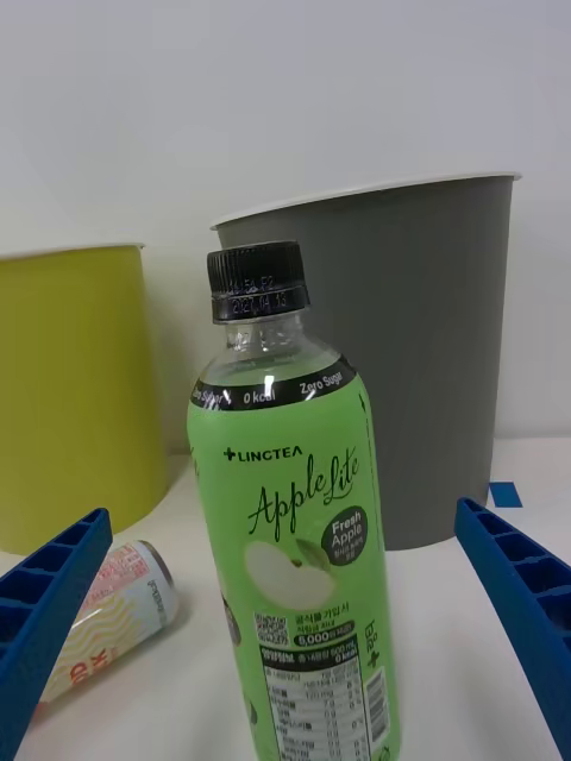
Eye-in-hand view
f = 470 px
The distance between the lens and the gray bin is 10 inches.
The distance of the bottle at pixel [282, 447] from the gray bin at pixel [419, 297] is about 6 inches.
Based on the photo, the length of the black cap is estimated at 1 inch.
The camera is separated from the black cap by 5 inches.
